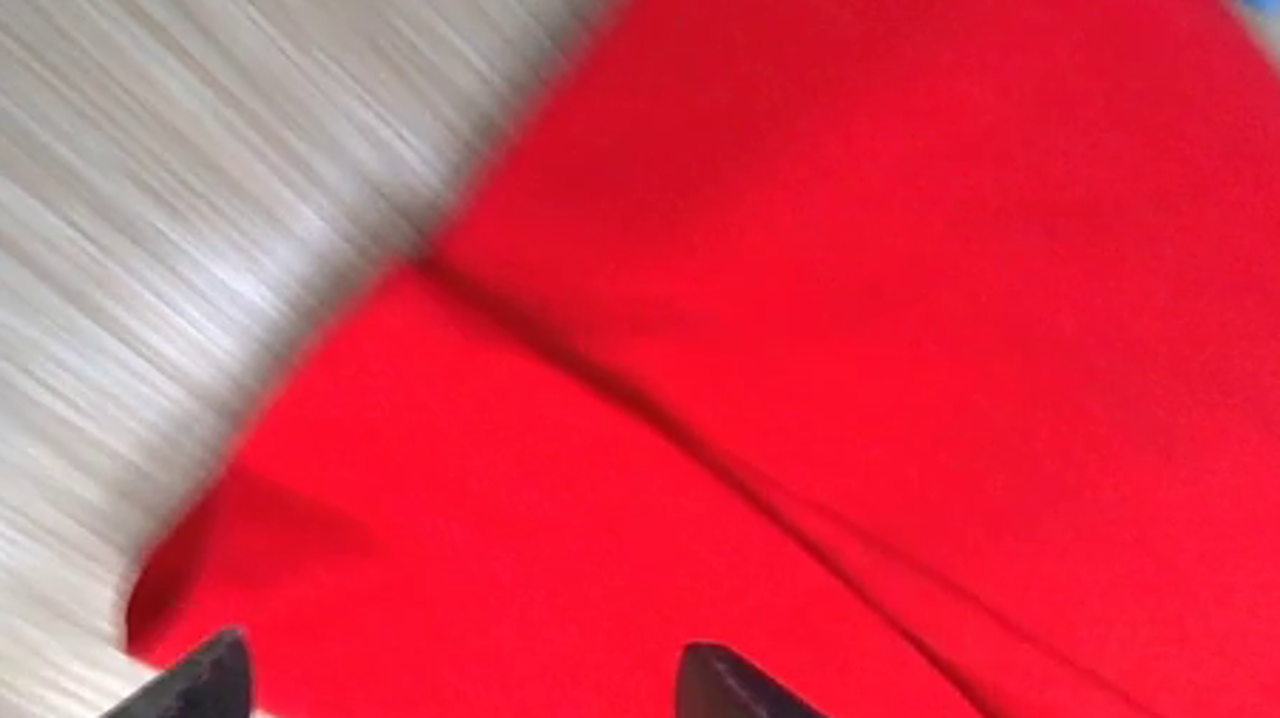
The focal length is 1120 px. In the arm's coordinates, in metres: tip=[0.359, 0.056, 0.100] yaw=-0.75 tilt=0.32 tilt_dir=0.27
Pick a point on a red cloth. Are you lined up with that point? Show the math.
Red cloth: at (912, 330)
Spot straight below the gripper: (406, 392)
Offset right in the picture: about 0.102 m
Offset up in the picture: about 0.005 m
Picture right, in the arm's axes = (cos(yaw), sin(yaw)) = (cos(-0.75), sin(-0.75)) = (0.732, -0.682)
Picture up, in the arm's axes = (-sin(yaw), cos(yaw)) = (0.682, 0.732)
Move = offset right * picture right + offset up * picture up = 0.102 * (0.732, -0.682) + 0.005 * (0.682, 0.732) = (0.078, -0.066) m
Goal = tip + move = (0.359, 0.056) + (0.078, -0.066) = (0.437, -0.010) m
Distance to move = sqrt(0.078^2 + (-0.066)^2) = 0.102 m
Lined up (within 0.02 m)? 0.102 >= 0.02, so no
